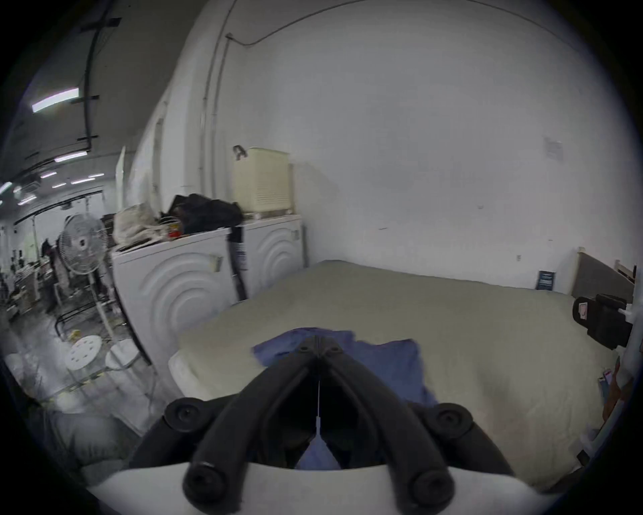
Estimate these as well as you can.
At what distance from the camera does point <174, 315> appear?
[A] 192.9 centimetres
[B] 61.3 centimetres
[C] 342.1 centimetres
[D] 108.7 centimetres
[B] 61.3 centimetres
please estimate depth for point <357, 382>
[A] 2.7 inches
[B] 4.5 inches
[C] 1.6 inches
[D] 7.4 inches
[A] 2.7 inches
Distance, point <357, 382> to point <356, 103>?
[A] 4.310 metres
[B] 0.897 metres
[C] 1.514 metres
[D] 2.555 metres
[C] 1.514 metres
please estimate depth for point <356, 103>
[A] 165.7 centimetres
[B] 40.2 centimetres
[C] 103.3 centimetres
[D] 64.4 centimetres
[C] 103.3 centimetres
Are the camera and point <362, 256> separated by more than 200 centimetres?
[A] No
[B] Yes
[A] No
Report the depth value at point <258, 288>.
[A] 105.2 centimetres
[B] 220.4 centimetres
[A] 105.2 centimetres
